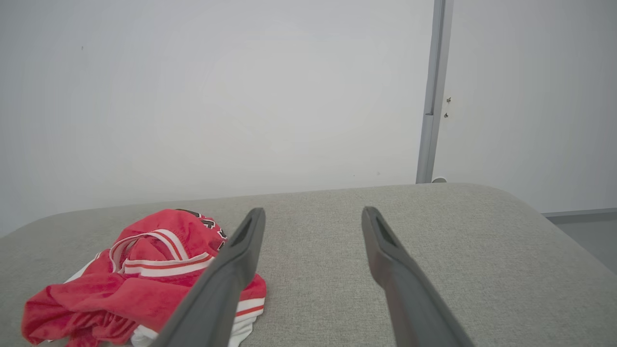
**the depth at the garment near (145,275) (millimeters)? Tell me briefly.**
Measured from the camera, the garment near (145,275) is 245 millimeters away.

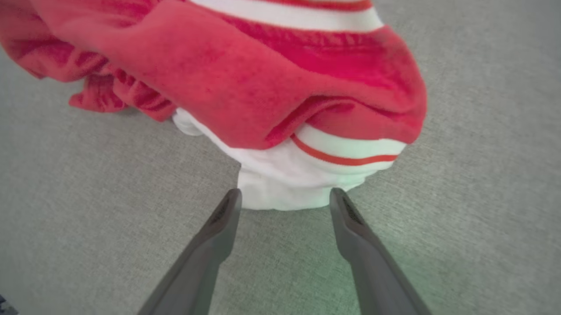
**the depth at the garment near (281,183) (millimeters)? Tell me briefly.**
Measured from the camera, the garment near (281,183) is 114 millimeters away.

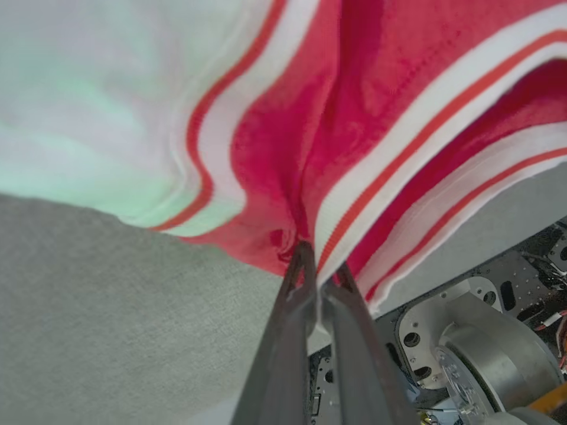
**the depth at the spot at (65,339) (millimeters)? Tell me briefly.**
Measured from the camera, the spot at (65,339) is 176 millimeters away.

